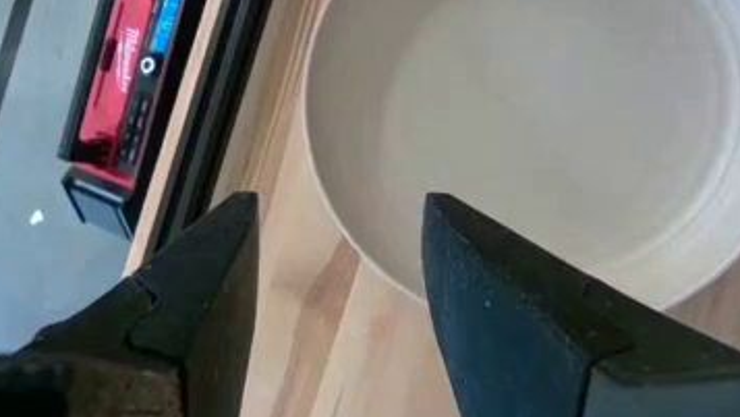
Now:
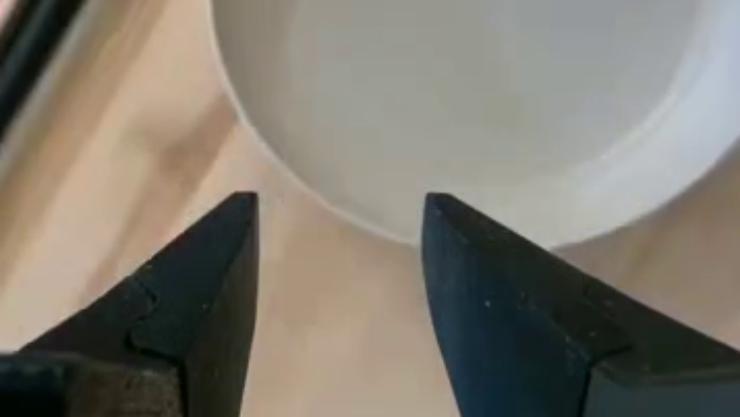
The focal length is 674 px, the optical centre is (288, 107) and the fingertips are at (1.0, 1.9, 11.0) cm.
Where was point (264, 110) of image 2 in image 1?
[367, 230]
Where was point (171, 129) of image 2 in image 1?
[307, 273]
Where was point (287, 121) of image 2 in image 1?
[389, 237]
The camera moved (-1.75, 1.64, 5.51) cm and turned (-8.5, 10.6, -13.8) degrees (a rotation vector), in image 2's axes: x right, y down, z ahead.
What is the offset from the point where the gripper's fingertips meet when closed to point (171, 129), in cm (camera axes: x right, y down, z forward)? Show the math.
Match in image 1: (307, 273)
Lens distortion: small
Corrected for the turn = (307, 273) rotated by (8.5, -10.6, 13.8) degrees = (155, 157)
Disparity in y = 157 − 129 = 28 px
Pixels from centre = 157 − 107 = 50 px
Depth = (focal length × move down − pixels from centre × move ahead) ÷ disparity = (674 × 1.64 − 50 × 5.51) ÷ 28 = (1105.36 − 275.5) ÷ 28 = 829.86 ÷ 28 = 29.6 cm
Right of the camera = (x − centre x) × depth ÷ focal length = (171 − 288) × 29.6 ÷ 674 = -5.1 cm
Down from the camera = (y − centre y) × depth ÷ focal length = (129 − 107) × 29.6 ÷ 674 = 1.0 cm
From the fingertips = (right, down, depth) − fingertips = (-5.1, 1.0, 29.6) − (1.0, 1.9, 11.0) = (-6.1, -0.9, 18.6) cm
Between the fingers? no
